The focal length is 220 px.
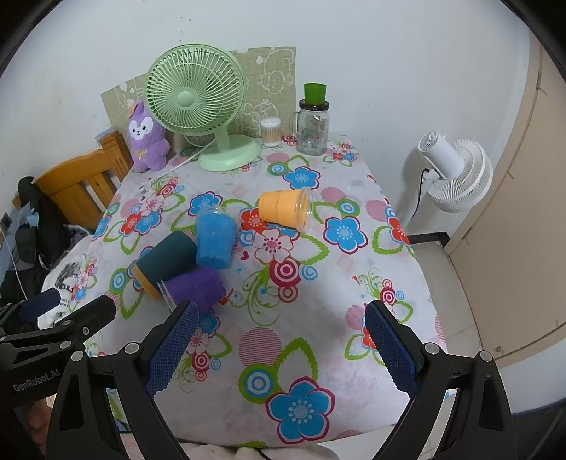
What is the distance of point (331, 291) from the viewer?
0.32m

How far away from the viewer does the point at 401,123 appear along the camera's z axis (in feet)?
1.96

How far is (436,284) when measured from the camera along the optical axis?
1059 millimetres

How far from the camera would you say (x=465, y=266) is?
0.99 m

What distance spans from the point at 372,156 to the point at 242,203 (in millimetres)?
551

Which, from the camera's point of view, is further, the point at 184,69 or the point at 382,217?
the point at 382,217

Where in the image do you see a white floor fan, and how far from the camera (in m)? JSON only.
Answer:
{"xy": [452, 170], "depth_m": 0.516}

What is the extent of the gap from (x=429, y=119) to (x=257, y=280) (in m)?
0.81

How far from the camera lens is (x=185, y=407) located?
212 mm

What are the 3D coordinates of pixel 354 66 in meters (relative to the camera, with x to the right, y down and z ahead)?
(0.212, -0.506, 0.448)

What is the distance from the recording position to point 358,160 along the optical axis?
0.53 m

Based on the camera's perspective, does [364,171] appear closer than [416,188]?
Yes

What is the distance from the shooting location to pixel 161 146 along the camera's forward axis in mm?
507

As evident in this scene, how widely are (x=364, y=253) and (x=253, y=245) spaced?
0.19 metres

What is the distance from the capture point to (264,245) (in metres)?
0.37

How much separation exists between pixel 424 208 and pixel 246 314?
1.12 m

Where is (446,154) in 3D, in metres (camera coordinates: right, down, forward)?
(0.516, -0.273, 0.492)

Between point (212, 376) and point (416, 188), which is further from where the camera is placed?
point (416, 188)
